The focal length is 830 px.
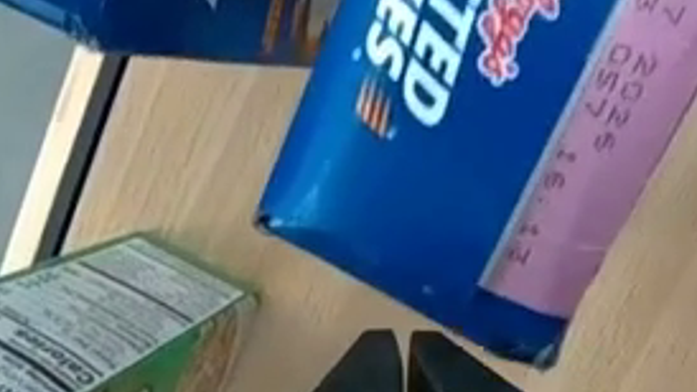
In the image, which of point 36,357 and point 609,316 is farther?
point 609,316

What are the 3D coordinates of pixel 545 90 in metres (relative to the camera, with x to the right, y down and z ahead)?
(0.021, -0.011, 0.087)

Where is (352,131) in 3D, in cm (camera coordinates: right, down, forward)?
(0.0, -0.7, 9.1)

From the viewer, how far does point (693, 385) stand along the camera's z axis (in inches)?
8.06

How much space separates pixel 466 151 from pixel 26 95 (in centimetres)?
126.0

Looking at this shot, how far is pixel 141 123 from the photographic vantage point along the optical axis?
0.772 ft

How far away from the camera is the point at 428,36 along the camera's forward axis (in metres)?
0.088

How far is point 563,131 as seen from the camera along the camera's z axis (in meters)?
0.088

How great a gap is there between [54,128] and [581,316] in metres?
0.193

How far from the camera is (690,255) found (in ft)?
0.662

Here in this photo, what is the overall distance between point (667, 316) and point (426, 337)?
12.5cm

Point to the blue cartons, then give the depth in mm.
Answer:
(576, 36), 86 mm

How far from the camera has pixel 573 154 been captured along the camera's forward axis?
0.089 meters

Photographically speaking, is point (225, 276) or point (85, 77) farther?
point (85, 77)

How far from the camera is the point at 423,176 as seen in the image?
0.091 metres

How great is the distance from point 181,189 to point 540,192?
160 millimetres

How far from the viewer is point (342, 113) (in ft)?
0.301

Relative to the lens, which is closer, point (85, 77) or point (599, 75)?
point (599, 75)
